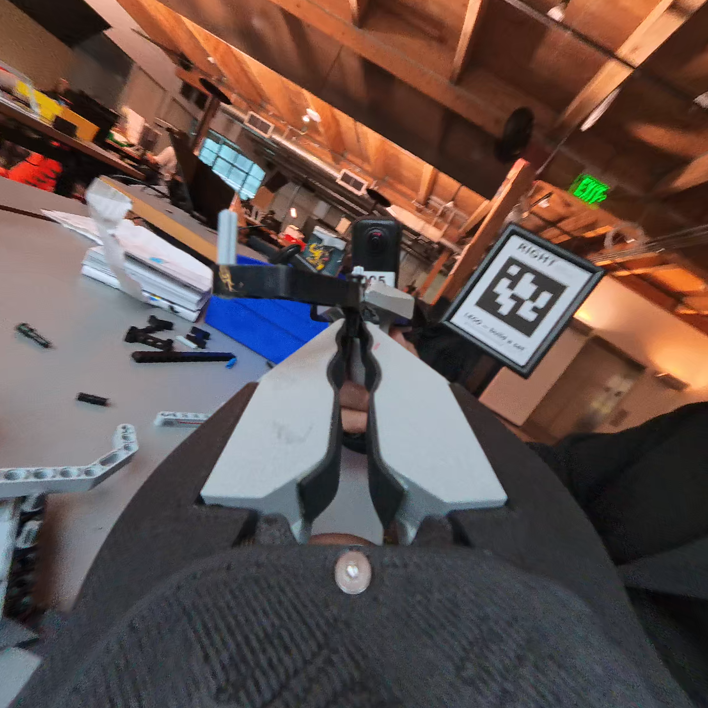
The actual distance between the spot at x=650, y=29 and the spot at x=22, y=150 is close to 430 cm.
The depth of the spot at x=263, y=216 exceeds that of the spot at x=22, y=150 by 186 cm.
The z-distance from the camera to the spot at x=542, y=522 is 6 cm.
